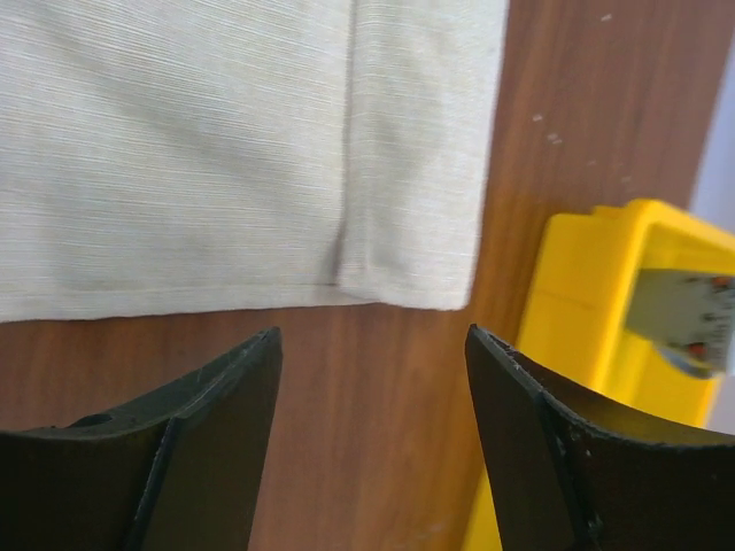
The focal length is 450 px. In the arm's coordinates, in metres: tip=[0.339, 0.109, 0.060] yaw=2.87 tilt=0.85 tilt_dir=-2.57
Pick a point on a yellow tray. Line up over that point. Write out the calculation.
Yellow tray: pixel (593, 257)
Going straight down, the gripper lands at: (297, 297)
Gap right in the picture ≈ 0.163 m
Gap up in the picture ≈ 0.002 m
Picture right, in the arm's axes = (cos(yaw), sin(yaw)) = (cos(2.87), sin(2.87)) = (-0.963, 0.268)
Picture up, in the arm's axes = (-sin(yaw), cos(yaw)) = (-0.268, -0.963)
Move = gap right × picture right + gap up × picture up = 0.163 × (-0.963, 0.268) + 0.002 × (-0.268, -0.963) = (-0.158, 0.042) m
Target = tip + move = (0.339, 0.109) + (-0.158, 0.042) = (0.181, 0.151) m
Length of the move = √((-0.158)² + 0.042²) = 0.163 m
Lined up before moving (within 0.02 m)? 0.163 ≥ 0.02, so no
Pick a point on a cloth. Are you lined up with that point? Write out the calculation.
Cloth: pixel (208, 154)
Going straight down, the gripper lands at: (297, 297)
Gap right in the picture ≈ -0.032 m
Gap up in the picture ≈ 0.058 m
Picture right, in the arm's axes = (cos(yaw), sin(yaw)) = (cos(2.87), sin(2.87)) = (-0.963, 0.268)
Picture up, in the arm's axes = (-sin(yaw), cos(yaw)) = (-0.268, -0.963)
Move = gap right × picture right + gap up × picture up = -0.032 × (-0.963, 0.268) + 0.058 × (-0.268, -0.963) = (0.015, -0.064) m
Target = tip + move = (0.339, 0.109) + (0.015, -0.064) = (0.354, 0.045) m
Length of the move = √(0.015² + (-0.064)²) = 0.066 m
Lined up (within 0.02 m)? 0.066 ≥ 0.02, so no
